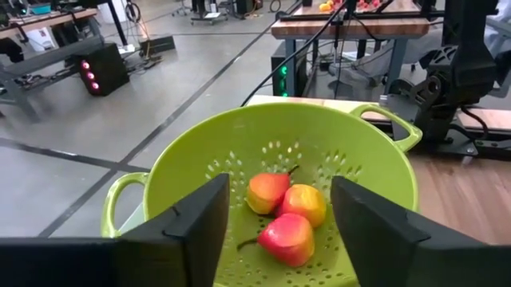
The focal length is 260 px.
Q: How far does the hand need to go straight ahead to be even with the green colander?
A. 20cm B. 37cm C. 11cm D. 68cm
A: C
